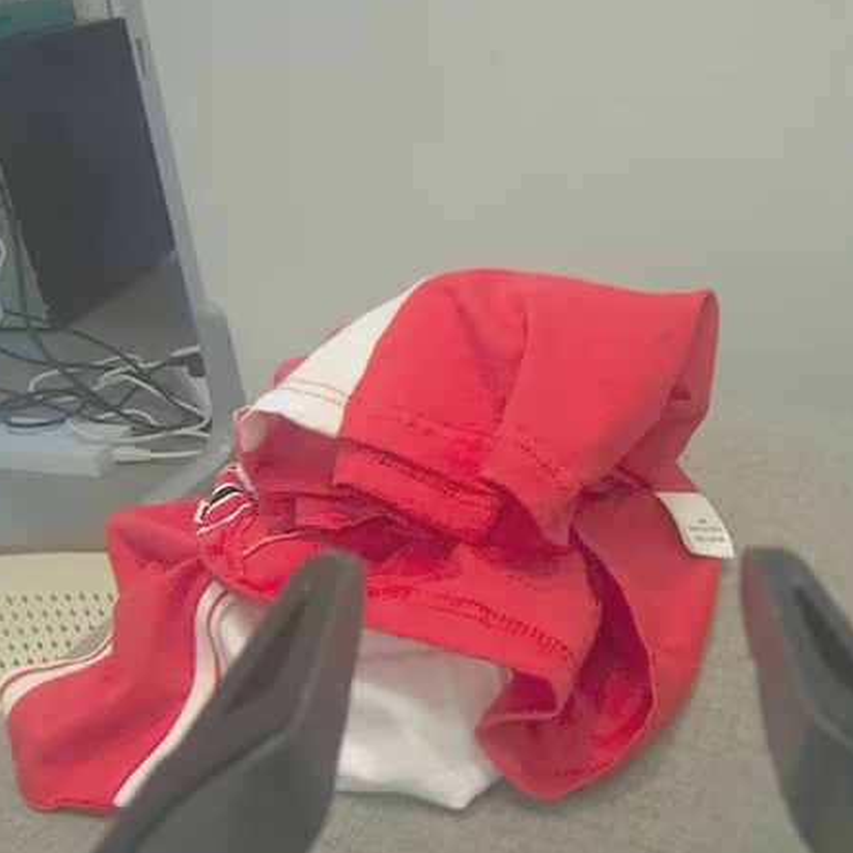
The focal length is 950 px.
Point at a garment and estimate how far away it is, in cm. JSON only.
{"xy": [460, 444], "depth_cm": 28.9}
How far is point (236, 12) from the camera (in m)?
0.832
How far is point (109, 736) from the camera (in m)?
0.296
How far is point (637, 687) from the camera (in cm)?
28.4
